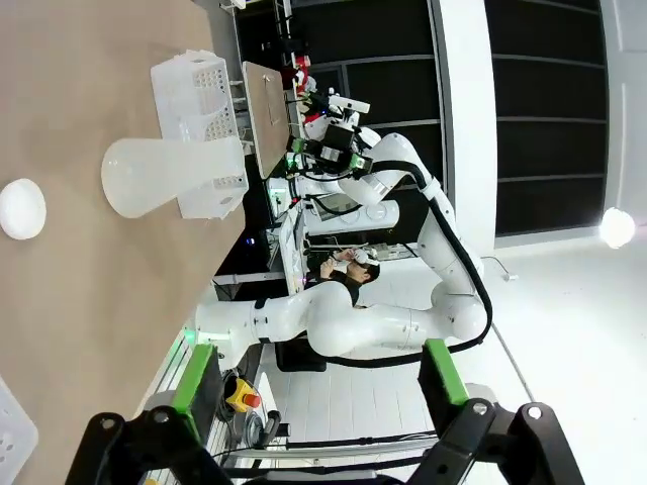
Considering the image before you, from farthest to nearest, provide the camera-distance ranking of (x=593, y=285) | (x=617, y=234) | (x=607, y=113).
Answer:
(x=607, y=113), (x=593, y=285), (x=617, y=234)

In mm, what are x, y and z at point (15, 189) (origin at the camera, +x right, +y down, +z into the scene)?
(-260, -51, 230)

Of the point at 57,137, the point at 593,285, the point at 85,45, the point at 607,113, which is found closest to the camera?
the point at 57,137

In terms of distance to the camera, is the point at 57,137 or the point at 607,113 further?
the point at 607,113

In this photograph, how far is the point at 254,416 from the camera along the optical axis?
40.00 inches

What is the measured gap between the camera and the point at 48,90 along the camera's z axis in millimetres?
272

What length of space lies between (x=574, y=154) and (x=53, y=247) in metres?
5.390

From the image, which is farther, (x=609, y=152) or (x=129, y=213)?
(x=609, y=152)

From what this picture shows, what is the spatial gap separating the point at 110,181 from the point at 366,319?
599 mm

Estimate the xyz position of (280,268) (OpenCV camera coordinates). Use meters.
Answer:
(-0.241, 0.111, 2.105)

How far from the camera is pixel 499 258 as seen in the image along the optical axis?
14.019ft

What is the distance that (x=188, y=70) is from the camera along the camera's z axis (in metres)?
0.488

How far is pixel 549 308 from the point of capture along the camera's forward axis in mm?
3180

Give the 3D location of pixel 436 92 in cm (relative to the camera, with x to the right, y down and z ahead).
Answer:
(135.8, -186.9, 396.1)

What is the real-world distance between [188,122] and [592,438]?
9.374 ft

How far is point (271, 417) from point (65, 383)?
0.927 m

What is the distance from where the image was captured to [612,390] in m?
2.073

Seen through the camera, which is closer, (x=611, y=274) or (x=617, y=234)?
(x=617, y=234)

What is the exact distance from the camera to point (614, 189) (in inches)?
162.66

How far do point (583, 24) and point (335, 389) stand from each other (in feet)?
17.318

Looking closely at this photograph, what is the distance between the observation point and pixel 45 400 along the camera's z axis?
241mm

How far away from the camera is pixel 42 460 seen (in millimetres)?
212

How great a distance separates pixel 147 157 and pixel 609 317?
155.92 inches
